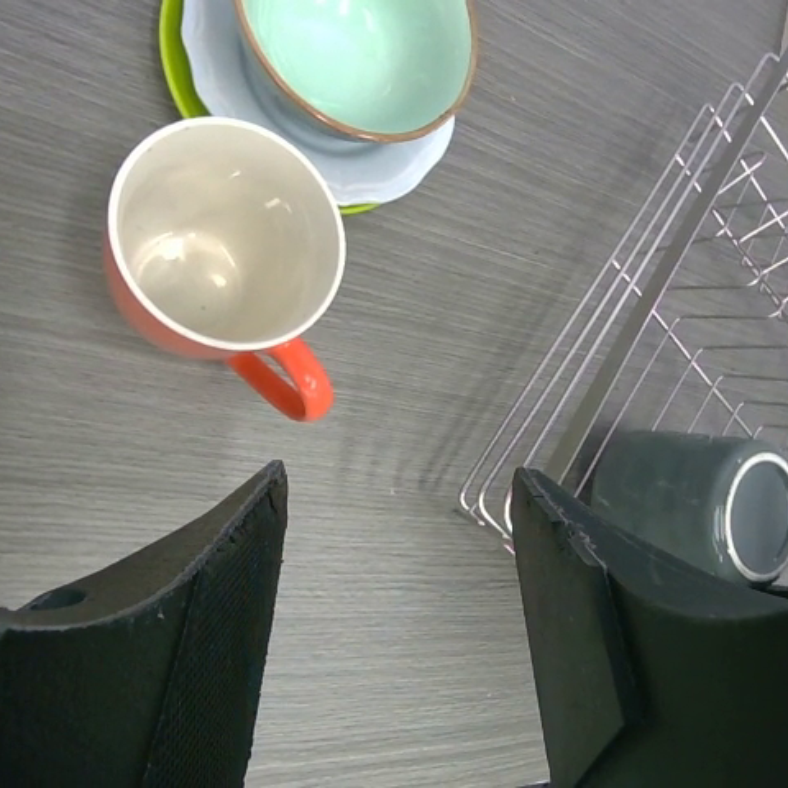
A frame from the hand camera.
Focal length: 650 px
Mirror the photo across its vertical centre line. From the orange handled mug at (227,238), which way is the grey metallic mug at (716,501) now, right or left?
left
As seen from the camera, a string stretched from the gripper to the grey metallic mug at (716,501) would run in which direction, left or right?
right
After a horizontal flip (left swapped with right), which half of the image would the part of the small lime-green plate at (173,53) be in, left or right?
right
